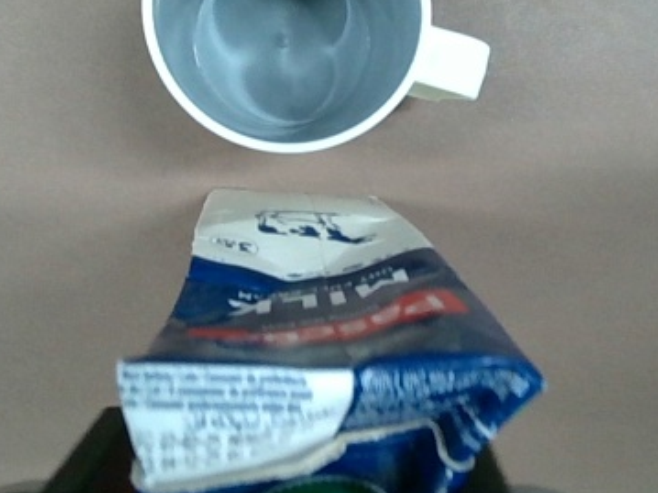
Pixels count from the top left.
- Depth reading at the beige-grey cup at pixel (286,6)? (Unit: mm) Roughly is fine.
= 285
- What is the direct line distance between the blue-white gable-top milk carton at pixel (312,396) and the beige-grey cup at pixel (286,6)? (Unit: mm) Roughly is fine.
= 209
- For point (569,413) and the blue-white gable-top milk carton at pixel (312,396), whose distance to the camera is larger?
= point (569,413)
